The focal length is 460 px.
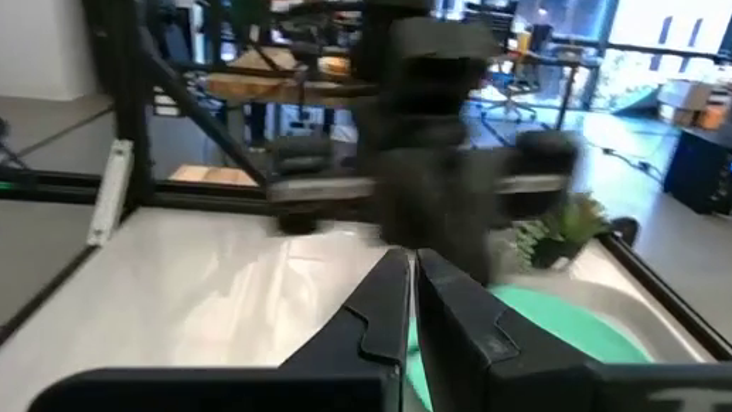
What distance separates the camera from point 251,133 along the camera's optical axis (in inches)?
66.04

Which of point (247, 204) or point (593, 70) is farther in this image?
point (593, 70)

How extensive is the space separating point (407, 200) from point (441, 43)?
87 millimetres

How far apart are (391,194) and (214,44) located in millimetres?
1886

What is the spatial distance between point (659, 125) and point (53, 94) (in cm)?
562.7

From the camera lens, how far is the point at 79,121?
134.06 inches

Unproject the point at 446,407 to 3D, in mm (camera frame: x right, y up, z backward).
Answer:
(14, -35, -81)

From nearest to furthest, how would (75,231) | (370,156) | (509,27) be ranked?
(370,156), (75,231), (509,27)

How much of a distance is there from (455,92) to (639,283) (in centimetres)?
50.3

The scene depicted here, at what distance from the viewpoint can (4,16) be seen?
3.393 metres

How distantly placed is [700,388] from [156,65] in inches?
26.81

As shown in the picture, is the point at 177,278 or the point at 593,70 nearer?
the point at 177,278

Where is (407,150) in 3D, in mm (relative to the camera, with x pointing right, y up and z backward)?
(22, 29, -241)

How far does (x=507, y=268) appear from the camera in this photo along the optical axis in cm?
60.9

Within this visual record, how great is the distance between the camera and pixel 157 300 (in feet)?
1.640

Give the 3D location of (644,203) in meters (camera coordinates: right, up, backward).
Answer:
(1.919, 0.019, -3.090)

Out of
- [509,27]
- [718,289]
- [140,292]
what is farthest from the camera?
[509,27]

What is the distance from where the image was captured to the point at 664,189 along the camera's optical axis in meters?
3.253

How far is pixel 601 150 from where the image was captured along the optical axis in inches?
158.52

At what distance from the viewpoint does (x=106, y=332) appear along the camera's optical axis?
0.453 meters

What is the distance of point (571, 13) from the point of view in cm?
434.2

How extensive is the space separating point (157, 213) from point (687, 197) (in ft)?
11.380

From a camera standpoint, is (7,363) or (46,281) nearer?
(7,363)
